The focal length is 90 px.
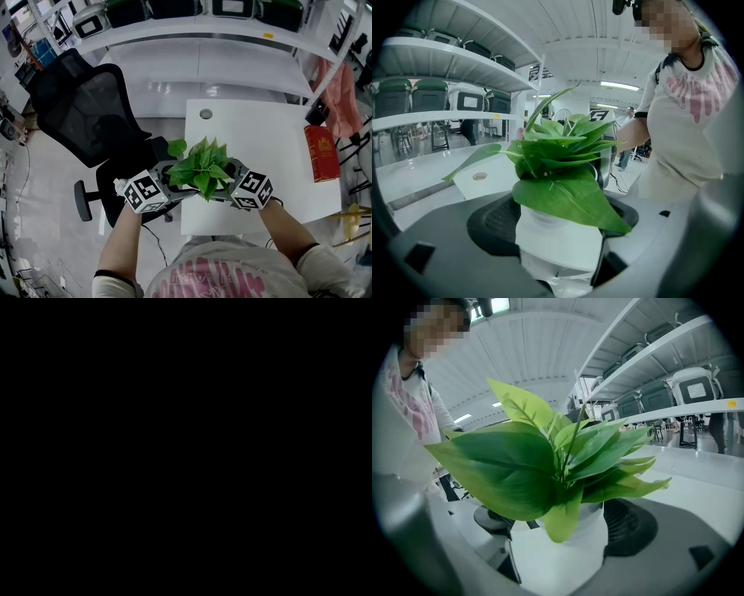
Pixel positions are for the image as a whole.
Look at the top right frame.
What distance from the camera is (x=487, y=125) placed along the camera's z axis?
107.40 inches

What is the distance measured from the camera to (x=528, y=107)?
502.9 cm

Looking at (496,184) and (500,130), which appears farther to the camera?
(500,130)

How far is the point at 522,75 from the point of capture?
1.21 meters

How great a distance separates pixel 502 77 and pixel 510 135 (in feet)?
3.10

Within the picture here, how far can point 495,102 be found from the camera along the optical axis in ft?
2.27

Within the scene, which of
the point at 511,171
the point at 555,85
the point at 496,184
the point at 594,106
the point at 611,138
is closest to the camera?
the point at 611,138

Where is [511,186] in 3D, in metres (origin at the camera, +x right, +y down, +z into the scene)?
(-0.155, 0.130, 0.267)

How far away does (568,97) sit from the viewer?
454.2cm

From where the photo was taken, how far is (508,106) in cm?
85.5

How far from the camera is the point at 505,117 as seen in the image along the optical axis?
2.380 ft

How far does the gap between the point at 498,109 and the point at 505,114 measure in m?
0.14

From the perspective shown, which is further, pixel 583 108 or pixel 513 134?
pixel 583 108

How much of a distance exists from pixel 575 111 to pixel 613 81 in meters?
2.45

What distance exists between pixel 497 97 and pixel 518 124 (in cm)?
75.7

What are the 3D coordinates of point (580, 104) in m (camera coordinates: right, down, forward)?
(1.305, -2.398, 4.512)

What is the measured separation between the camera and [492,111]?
69.6cm
